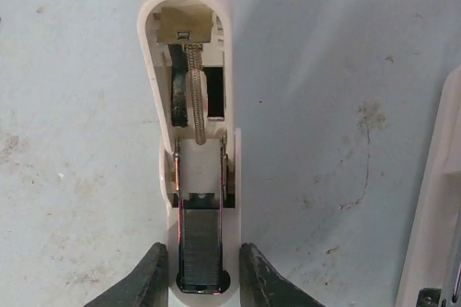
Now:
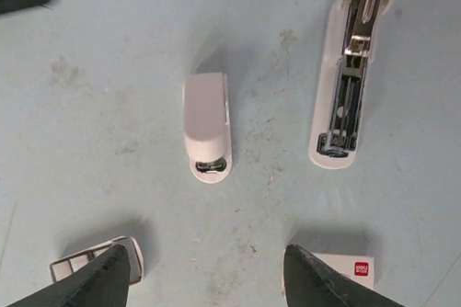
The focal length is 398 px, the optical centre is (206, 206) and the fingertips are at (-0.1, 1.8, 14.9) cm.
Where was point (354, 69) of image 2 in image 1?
out of view
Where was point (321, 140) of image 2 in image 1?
[423, 299]
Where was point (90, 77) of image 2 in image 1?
[37, 153]
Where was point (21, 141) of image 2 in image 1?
out of view
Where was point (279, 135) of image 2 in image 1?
[344, 278]
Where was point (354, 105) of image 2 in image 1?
out of view
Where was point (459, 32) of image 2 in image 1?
out of view
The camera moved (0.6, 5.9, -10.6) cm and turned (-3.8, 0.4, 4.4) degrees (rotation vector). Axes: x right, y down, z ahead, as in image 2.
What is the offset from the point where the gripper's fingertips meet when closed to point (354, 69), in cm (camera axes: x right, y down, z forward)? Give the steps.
In image 1: out of view, so can't triangulate
Depth by eye ≈ 22.7 cm
Right of the camera = (x − centre x) × depth / focal length = (354 − 206) × 22.7 / 398 = 8.4 cm
Down from the camera = (y − centre y) × depth / focal length = (69 − 206) × 22.7 / 398 = -7.8 cm
Offset = (right, down, depth) − fingertips = (8.4, -7.8, 22.7) − (-0.1, 1.8, 14.9) = (8.5, -9.6, 7.8) cm
Between the fingers? no
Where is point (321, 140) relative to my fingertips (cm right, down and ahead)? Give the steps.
In image 1: (423, 299)
Lens distortion: small
Corrected for the turn = (423, 299) rotated by (3.8, -0.4, -4.4) degrees = (422, 255)
Parallax in y = 255 − 140 = 115 px
Pixels from centre = 255 − 206 = 49 px
Depth = (focal length × move down − pixels from centre × move ahead) / parallax = (398 × 5.9 − 49 × (-10.6)) / 115 = (2348.2 − (-519.4)) / 115 = 2867.6 / 115 = 24.9 cm
Right of the camera = (x − centre x) × depth / focal length = (321 − 206) × 24.9 / 398 = 7.2 cm
Down from the camera = (y − centre y) × depth / focal length = (140 − 206) × 24.9 / 398 = -4.1 cm
Offset = (right, down, depth) − fingertips = (7.2, -4.1, 24.9) − (-0.1, 1.8, 14.9) = (7.3, -5.9, 10.0) cm
Between the fingers? no
